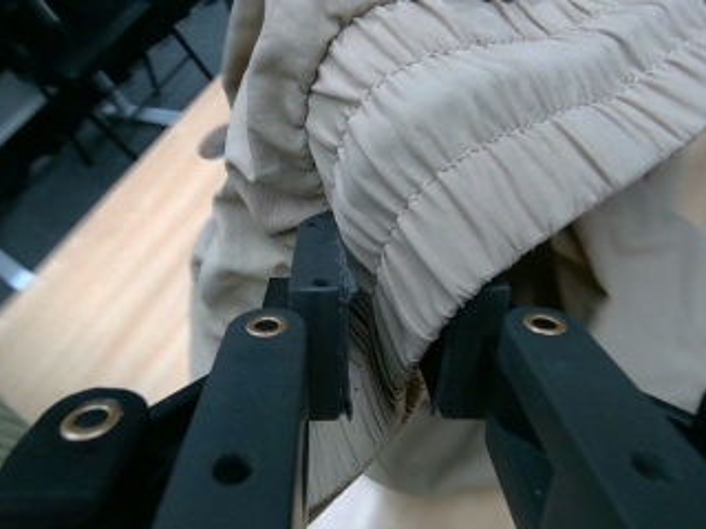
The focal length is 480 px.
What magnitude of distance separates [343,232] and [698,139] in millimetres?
283

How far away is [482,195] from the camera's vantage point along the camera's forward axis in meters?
0.09

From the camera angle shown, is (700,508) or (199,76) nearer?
(700,508)

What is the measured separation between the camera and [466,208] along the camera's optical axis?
0.295 feet

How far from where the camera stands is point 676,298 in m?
0.23

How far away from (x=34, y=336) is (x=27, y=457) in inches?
15.25

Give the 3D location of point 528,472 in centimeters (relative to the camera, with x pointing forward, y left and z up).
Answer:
(7.1, -2.6, -3.1)

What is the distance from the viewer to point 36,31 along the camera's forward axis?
1.57 m

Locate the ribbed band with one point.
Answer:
(451,166)

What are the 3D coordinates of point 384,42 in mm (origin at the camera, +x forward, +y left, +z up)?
(107, -7, 50)

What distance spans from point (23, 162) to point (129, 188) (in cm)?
187.2

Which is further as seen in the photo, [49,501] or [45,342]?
[45,342]

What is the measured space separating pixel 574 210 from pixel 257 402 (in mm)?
65

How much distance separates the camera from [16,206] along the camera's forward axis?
1.86 metres

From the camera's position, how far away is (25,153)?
1901 millimetres

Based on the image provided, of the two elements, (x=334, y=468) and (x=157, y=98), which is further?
(x=157, y=98)

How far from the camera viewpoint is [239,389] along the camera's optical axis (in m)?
0.06

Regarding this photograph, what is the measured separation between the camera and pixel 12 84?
5.661ft
